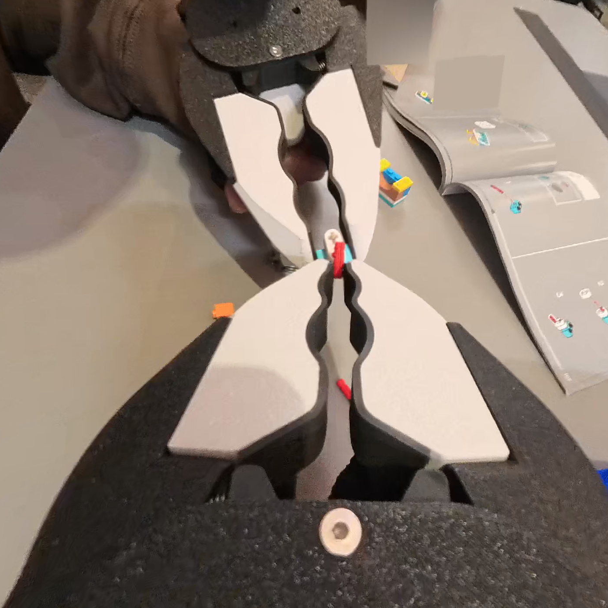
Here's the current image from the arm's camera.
How much distance lies between the booklet at 556,252 and the small colourful build at 393,186, point to point? Roughly is fine. Spell it out.
Answer: thirteen centimetres
The point at 130,168 is how far from the camera? Roughly is fine. Spell it out.
Answer: twenty-six centimetres
How far is the small colourful build at 393,186 from where the picture was taken? Roughly is fine. Spell it out.
Answer: twenty-six centimetres
how far the point at 266,571 from the point at 44,154
Roughly is fine. Spell it out.
Answer: thirty centimetres
Estimate depth: the booklet at 556,252. Roughly is fine. Spell it out.
Answer: twenty-five centimetres
Depth of the point at 596,3 from the viewer? Roughly is fine. Spell it out.
Answer: three hundred thirteen centimetres
Is it more than 8 centimetres from the camera to the point at 311,251? Yes or no?
Answer: yes
